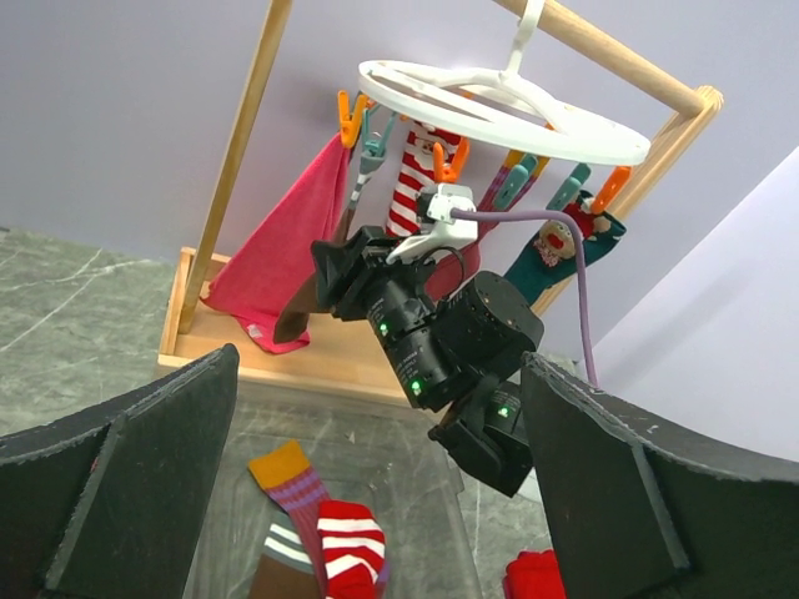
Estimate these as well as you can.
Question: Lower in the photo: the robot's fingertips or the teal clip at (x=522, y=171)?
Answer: the robot's fingertips

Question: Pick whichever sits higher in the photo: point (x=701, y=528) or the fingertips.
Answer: the fingertips

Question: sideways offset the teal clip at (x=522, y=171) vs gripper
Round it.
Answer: right by 12 centimetres

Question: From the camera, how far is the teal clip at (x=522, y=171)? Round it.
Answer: about 45 centimetres

